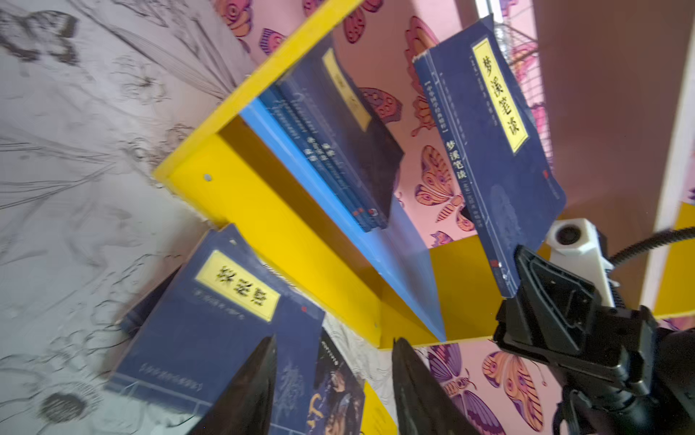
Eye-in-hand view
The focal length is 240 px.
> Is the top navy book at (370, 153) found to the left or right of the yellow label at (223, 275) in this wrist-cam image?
right
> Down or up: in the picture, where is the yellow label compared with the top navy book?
down
